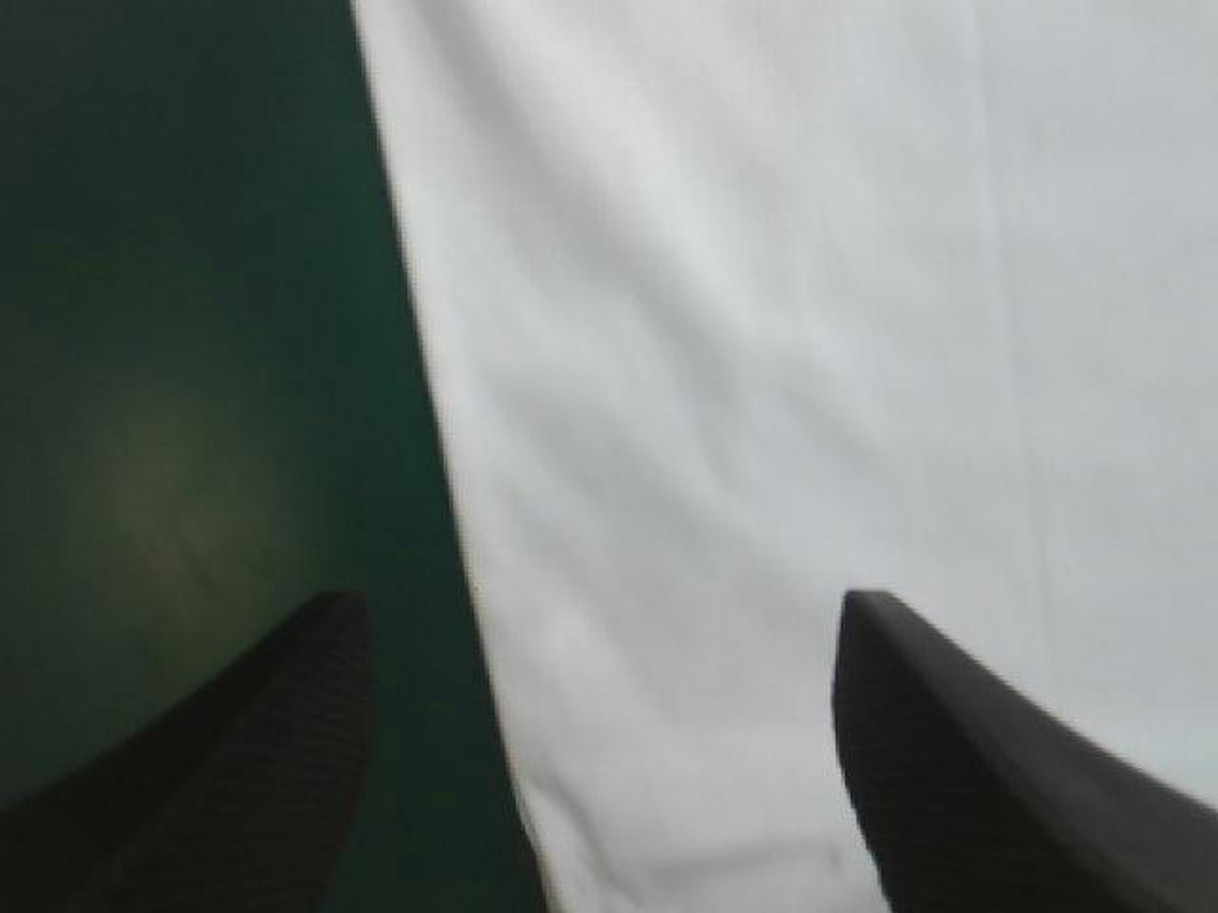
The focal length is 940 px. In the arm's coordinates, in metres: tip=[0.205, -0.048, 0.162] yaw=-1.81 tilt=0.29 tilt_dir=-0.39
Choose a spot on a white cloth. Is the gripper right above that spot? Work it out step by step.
White cloth: at (819, 299)
Spot straight below the gripper: (589, 520)
Gap right in the image ≈ 0.055 m
Gap up in the image ≈ 0.048 m
Image right, in the arm's axes = (cos(yaw), sin(yaw)) = (cos(-1.81), sin(-1.81)) = (-0.237, -0.972)
Image up, in the arm's axes = (-sin(yaw), cos(yaw)) = (0.972, -0.237)
Move = gap right · image right + gap up · image up = 0.055 · (-0.237, -0.972) + 0.048 · (0.972, -0.237) = (0.034, -0.065) m
Target = tip + move = (0.205, -0.048) + (0.034, -0.065) = (0.239, -0.113) m
Distance to move = √(0.034² + (-0.065)²) = 0.073 m
Lined up (within 0.02 m)? 0.073 ≥ 0.02, so no
